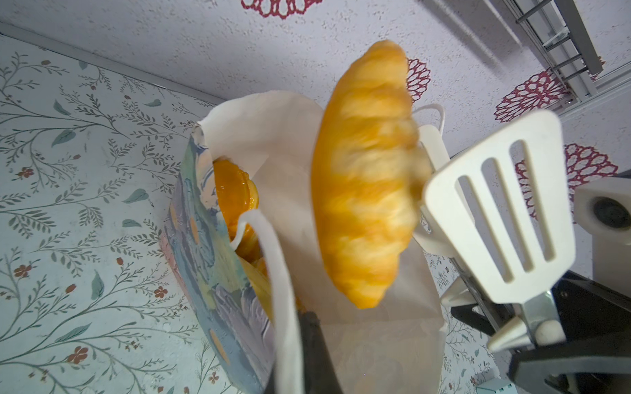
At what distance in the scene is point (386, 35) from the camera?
44.3 centimetres

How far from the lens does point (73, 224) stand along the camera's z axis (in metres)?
0.276

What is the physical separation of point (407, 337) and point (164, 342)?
0.955 feet

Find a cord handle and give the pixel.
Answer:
(276, 261)

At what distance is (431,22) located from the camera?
436 millimetres

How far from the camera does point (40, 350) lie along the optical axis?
0.226 metres

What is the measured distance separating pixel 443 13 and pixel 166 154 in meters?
0.543

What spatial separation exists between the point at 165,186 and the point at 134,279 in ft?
0.435

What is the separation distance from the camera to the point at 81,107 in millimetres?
326

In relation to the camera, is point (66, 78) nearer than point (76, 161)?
No

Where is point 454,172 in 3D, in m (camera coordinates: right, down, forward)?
(0.057, -0.009, 0.098)

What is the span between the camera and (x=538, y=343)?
15.0cm

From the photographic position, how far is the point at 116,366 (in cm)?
25.5

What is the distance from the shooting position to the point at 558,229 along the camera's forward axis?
112 mm

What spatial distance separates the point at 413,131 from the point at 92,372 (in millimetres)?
383

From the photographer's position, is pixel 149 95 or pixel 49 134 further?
pixel 149 95

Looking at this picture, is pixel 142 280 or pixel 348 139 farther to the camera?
pixel 142 280

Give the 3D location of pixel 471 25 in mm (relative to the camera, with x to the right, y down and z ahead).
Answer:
(297, -306, 450)
